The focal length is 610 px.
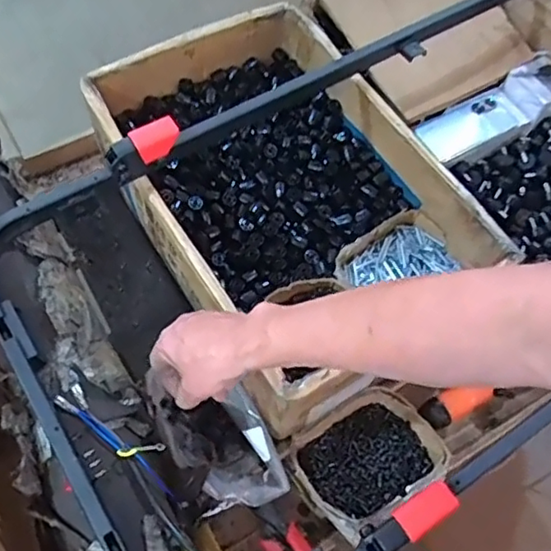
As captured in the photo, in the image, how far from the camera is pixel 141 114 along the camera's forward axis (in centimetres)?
88.7

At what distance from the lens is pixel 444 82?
0.941 meters

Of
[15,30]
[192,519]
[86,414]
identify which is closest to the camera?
[86,414]

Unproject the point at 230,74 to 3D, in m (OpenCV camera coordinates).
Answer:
(-0.071, -0.318, 0.959)

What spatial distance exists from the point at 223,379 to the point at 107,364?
0.166m

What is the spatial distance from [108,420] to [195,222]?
1.111 feet

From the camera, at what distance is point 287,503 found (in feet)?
2.562

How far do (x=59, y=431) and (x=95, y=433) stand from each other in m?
0.043

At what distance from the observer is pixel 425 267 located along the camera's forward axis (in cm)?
84.2

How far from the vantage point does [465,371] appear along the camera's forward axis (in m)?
0.454

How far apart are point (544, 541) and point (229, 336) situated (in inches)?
54.38

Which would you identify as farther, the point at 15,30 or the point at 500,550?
the point at 15,30

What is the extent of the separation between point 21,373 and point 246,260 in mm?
348

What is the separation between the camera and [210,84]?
93.4 cm

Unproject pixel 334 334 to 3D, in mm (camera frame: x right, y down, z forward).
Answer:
(47, 47, 492)

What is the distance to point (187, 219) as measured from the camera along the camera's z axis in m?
0.851

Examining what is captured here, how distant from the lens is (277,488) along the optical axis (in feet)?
2.335

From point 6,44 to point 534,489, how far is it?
203.0cm

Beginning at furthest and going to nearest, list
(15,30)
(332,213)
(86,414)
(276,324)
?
(15,30)
(332,213)
(86,414)
(276,324)

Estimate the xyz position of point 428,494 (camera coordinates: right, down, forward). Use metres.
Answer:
(0.129, 0.186, 0.521)

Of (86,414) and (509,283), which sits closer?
(509,283)

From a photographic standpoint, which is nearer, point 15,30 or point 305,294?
point 305,294

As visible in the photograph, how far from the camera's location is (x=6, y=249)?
66.3 centimetres
